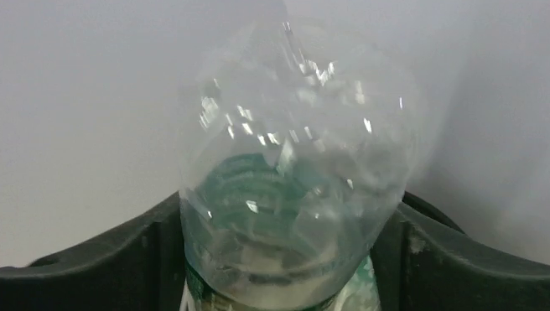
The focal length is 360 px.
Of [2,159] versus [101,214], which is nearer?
[2,159]

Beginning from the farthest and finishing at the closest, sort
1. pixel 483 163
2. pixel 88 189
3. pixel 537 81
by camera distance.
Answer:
pixel 88 189
pixel 483 163
pixel 537 81

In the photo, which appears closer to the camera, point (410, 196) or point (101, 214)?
point (410, 196)

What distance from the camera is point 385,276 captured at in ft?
0.394

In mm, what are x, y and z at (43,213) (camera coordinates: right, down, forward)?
(-205, 51, 322)

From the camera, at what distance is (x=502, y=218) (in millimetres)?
227

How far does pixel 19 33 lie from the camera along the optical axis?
0.253 metres

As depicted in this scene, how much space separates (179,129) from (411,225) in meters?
0.279

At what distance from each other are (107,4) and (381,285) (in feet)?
0.888

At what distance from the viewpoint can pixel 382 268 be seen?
0.123 m

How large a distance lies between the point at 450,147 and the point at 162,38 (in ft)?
0.788

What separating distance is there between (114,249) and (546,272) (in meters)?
0.087

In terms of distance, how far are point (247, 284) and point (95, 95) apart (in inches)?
10.08

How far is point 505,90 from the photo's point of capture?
188 mm

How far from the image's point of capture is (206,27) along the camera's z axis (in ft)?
1.044

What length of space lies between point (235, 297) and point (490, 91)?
0.584 ft

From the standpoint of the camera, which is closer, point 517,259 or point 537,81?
point 517,259

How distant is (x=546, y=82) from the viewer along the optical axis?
0.551 feet

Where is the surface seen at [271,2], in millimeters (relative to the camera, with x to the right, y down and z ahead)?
(-3, -139, 328)

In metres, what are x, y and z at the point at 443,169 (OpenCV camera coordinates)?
(0.121, 0.010, 0.255)

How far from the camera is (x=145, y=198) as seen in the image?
0.370m

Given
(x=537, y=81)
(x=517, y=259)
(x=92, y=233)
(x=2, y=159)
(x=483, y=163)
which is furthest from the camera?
(x=92, y=233)

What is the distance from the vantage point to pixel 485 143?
8.44 inches
